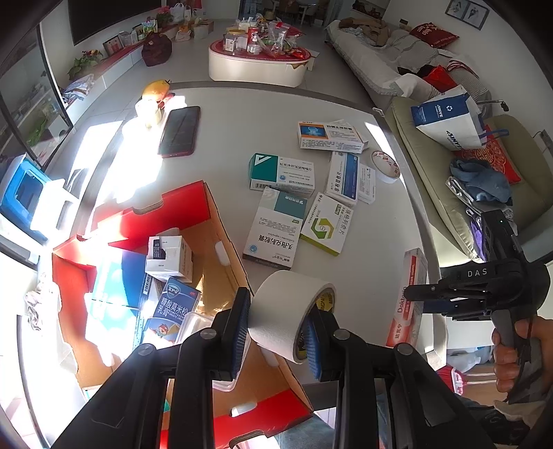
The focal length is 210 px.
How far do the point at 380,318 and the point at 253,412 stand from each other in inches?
9.25

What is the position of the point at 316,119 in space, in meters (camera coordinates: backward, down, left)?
(-0.455, -0.288, -0.105)

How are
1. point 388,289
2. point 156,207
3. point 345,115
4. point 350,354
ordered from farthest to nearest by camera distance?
1. point 345,115
2. point 388,289
3. point 156,207
4. point 350,354

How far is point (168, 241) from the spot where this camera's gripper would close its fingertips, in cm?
15.1

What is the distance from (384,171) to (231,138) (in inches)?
13.21

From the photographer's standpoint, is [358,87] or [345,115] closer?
[345,115]

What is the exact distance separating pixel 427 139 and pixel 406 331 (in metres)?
0.966

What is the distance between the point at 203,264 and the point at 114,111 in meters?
1.746

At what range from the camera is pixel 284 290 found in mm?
105

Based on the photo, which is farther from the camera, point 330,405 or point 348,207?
point 348,207

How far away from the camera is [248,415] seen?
190 mm

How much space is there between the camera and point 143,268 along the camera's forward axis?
215 mm

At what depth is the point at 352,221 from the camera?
35.0 centimetres

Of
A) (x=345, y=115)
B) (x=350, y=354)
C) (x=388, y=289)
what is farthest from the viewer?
(x=345, y=115)

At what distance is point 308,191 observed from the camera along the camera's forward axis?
33.8 centimetres

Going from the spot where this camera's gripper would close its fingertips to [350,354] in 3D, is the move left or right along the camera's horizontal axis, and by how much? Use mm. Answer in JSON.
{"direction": "right", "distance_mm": 28}

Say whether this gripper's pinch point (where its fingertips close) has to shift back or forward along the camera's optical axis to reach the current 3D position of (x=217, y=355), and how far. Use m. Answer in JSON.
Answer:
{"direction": "back", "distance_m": 0.062}

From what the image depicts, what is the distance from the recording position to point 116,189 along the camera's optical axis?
0.304m

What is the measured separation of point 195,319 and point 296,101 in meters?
0.543

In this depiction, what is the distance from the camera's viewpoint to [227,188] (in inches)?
13.27

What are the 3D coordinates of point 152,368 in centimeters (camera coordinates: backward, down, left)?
(-5.4, 4.6, 4.2)

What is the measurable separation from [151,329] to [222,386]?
0.100 m

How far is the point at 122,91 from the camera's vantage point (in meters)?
1.205

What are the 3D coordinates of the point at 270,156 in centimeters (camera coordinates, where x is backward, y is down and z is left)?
(-34.3, -13.6, 0.5)

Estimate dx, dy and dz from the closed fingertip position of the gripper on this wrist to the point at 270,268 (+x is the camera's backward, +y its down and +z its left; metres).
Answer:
(-0.166, 0.010, 0.004)

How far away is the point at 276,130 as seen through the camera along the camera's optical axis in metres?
0.413
